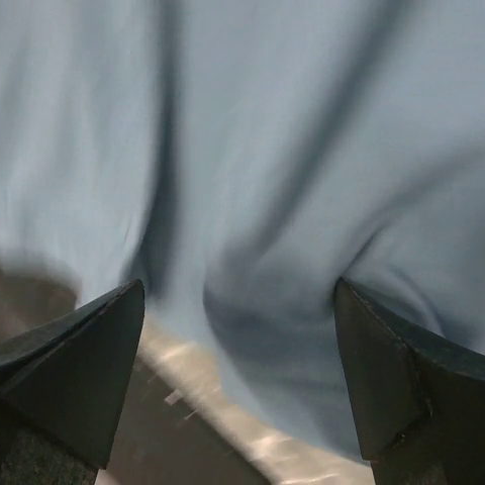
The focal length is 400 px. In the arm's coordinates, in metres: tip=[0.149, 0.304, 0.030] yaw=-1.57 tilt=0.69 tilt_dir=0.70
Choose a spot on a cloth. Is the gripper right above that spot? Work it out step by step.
Cloth: at (233, 154)
Where the gripper would land: (258, 272)
Error right in the picture: about -0.012 m
Error up in the picture: about 0.047 m
Picture right, in the arm's axes = (cos(yaw), sin(yaw)) = (cos(-1.57), sin(-1.57)) = (0.001, -1.000)
Picture up, in the arm's axes = (-sin(yaw), cos(yaw)) = (1.000, 0.001)
Move = error right * picture right + error up * picture up = -0.012 * (0.001, -1.000) + 0.047 * (1.000, 0.001) = (0.047, 0.012) m
Goal = tip + move = (0.149, 0.304) + (0.047, 0.012) = (0.196, 0.316) m
Length of the move = sqrt(0.047^2 + 0.012^2) = 0.049 m
Lined up (within 0.02 m)? 0.049 >= 0.02, so no
